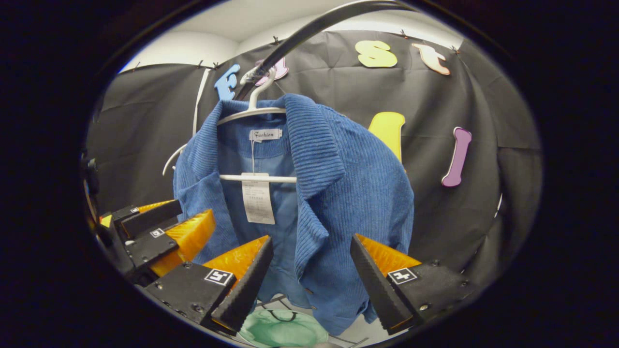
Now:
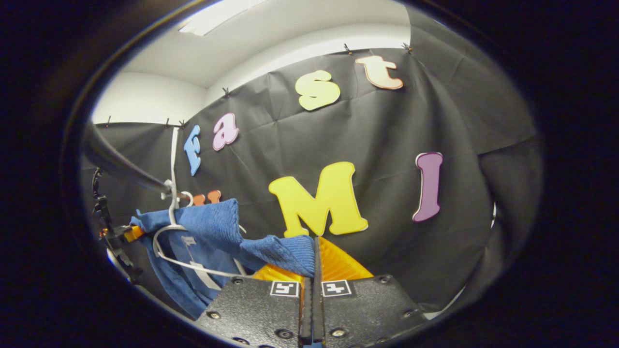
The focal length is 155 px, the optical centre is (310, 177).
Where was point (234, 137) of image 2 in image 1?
[283, 75]
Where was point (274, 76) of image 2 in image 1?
[333, 35]
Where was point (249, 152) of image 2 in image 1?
[298, 88]
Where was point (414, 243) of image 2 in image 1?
[436, 207]
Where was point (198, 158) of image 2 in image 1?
[231, 92]
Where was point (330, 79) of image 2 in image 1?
[388, 49]
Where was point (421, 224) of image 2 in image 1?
[445, 191]
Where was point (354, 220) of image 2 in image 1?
hidden
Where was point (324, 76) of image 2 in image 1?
[383, 46]
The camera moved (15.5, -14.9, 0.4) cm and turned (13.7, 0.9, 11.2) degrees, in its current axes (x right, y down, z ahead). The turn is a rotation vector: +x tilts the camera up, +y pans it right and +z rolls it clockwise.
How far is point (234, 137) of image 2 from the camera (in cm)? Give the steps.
Match in image 1: (283, 75)
Lens distortion: too large to triangulate
Estimated depth ≈ 72.8 cm
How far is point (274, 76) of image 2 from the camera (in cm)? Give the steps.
Match in image 1: (333, 35)
Lens distortion: too large to triangulate
Estimated depth ≈ 70.1 cm
